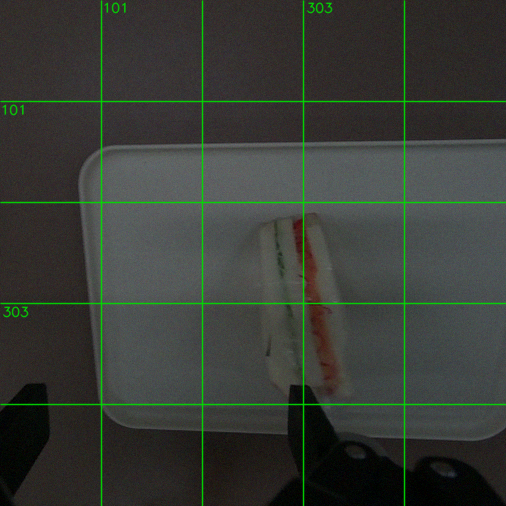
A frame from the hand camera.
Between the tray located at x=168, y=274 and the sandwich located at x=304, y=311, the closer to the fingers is the sandwich.
